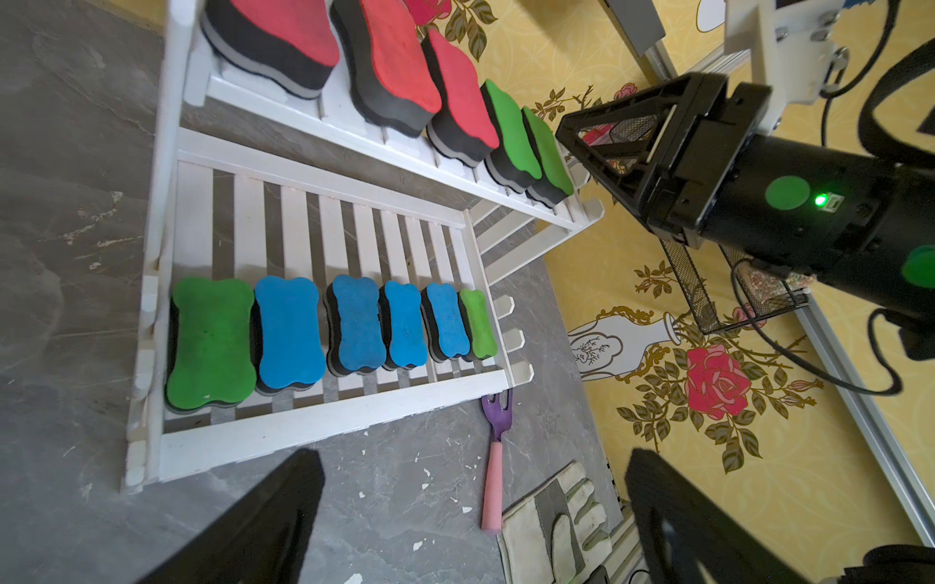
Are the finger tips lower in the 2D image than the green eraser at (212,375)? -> yes
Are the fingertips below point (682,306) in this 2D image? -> yes
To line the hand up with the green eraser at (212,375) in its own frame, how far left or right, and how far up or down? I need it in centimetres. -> 13.9 cm to the left, 3.3 cm down
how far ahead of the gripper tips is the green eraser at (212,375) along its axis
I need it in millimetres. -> approximately 74 mm
